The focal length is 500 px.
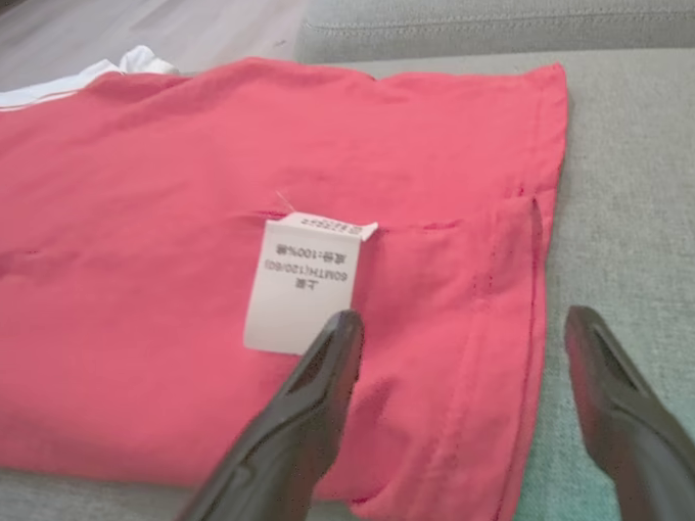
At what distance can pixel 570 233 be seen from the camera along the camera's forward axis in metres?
0.164

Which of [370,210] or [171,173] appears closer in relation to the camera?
[370,210]

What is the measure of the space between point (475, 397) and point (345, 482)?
0.037 m

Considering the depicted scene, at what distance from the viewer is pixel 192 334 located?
16.8 cm

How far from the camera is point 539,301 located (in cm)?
14.0

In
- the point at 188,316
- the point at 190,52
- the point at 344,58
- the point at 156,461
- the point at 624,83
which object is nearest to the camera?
the point at 156,461

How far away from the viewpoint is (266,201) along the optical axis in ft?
0.678

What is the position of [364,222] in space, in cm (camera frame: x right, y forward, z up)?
(0.6, 18.6, 1.4)

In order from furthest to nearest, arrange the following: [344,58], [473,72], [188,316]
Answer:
[344,58] > [473,72] > [188,316]

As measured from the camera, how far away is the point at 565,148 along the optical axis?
0.656 feet

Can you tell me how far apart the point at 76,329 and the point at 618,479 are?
17.5 centimetres

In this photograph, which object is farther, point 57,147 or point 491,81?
point 57,147

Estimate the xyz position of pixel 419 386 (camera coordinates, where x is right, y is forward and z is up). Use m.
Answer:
(0.018, 0.127, -0.032)

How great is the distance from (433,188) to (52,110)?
0.260m

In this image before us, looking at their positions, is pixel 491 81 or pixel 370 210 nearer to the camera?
pixel 370 210

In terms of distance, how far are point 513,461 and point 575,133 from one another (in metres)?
0.152

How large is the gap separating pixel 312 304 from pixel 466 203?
75mm

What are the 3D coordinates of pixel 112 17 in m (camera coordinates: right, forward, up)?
(-0.737, 1.817, 0.778)

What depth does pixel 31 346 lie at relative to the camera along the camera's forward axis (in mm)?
187

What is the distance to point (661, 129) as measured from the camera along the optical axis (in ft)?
0.642

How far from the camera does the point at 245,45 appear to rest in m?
1.401

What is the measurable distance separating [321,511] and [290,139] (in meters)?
0.167

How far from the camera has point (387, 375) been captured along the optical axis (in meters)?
0.132
